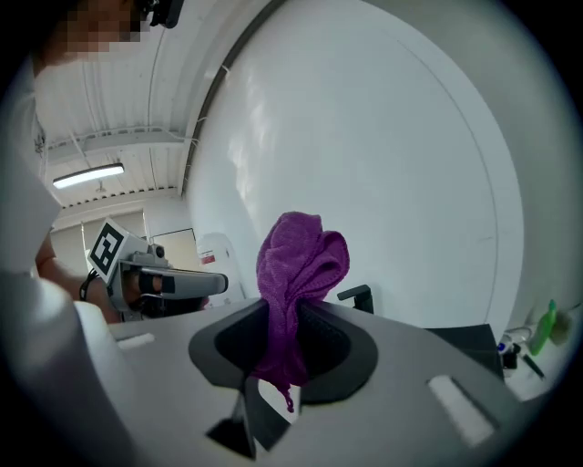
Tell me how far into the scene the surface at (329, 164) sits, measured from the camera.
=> 43.6cm
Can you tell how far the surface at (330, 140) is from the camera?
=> 41.2cm
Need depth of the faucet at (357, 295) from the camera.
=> 37.1cm
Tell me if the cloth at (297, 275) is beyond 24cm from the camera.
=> Nope
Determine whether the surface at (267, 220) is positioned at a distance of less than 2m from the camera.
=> Yep
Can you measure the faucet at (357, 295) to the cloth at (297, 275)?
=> 36.4cm
